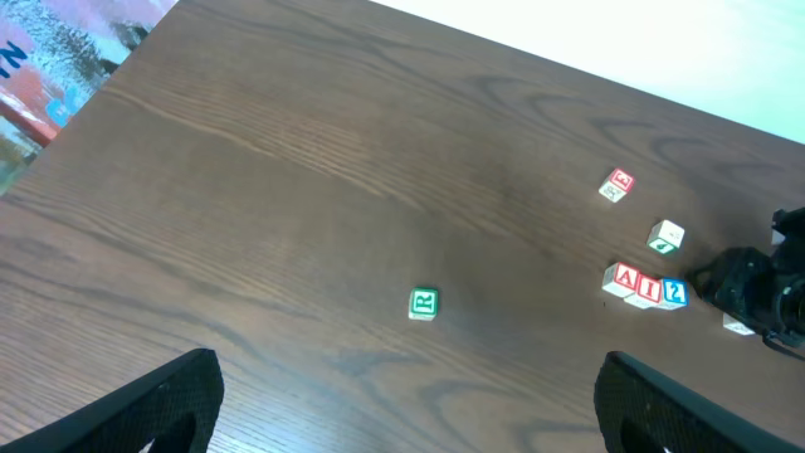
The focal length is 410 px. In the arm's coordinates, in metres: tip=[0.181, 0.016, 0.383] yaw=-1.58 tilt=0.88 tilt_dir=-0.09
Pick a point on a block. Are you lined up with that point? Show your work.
Block: at (423, 302)
Spot straight below the gripper: (368, 400)
Error right in the image ≈ 0.057 m
Error up in the image ≈ 0.106 m
Image right, in the arm's axes = (cos(yaw), sin(yaw)) = (cos(-1.58), sin(-1.58)) = (-0.009, -1.000)
Image up, in the arm's axes = (-sin(yaw), cos(yaw)) = (1.000, -0.009)
Move = error right × image right + error up × image up = 0.057 × (-0.009, -1.000) + 0.106 × (1.000, -0.009) = (0.105, -0.058) m
Goal = tip + move = (0.181, 0.016) + (0.105, -0.058) = (0.286, -0.042) m
Distance to move = √(0.105² + (-0.058)²) = 0.120 m
Lined up (within 0.02 m)? 0.120 ≥ 0.02, so no
